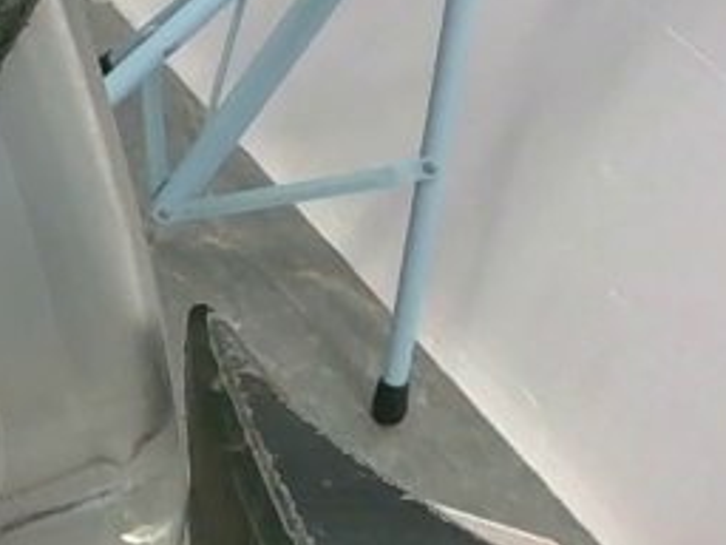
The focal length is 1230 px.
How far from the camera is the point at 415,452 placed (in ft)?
2.327

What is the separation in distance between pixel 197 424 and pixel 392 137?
2.415 ft

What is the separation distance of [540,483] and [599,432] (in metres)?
0.052

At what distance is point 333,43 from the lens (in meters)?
0.850

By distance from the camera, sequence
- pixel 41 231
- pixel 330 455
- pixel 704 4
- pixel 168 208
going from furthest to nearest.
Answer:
1. pixel 704 4
2. pixel 168 208
3. pixel 41 231
4. pixel 330 455

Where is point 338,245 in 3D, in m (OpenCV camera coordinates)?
(-0.020, -0.019, 0.848)

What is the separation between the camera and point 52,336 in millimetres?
129

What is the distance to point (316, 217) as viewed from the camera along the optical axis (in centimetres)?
85.3

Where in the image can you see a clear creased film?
(46, 208)

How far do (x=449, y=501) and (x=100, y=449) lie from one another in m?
0.574

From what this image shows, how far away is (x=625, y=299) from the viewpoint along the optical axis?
78.0cm

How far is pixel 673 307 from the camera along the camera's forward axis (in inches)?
30.23

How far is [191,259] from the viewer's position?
2.338ft

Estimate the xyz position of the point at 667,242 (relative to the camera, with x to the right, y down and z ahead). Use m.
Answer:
(0.171, -0.019, 0.765)

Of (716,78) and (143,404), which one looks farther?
(716,78)

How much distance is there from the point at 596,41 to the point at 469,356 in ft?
0.694

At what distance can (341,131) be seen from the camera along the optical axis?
85.8cm

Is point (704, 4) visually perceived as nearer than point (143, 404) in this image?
No
